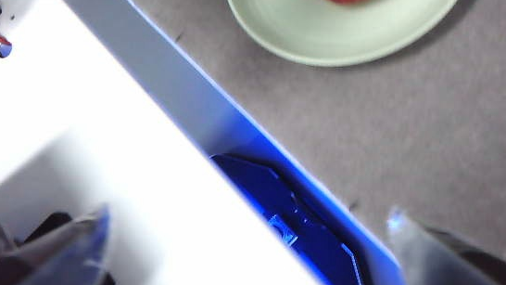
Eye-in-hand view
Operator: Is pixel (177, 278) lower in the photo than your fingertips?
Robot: yes
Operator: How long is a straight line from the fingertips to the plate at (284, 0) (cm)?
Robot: 28 cm
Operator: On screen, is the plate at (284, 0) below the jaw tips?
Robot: no
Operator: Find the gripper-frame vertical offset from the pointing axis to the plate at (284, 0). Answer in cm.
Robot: up: 5 cm
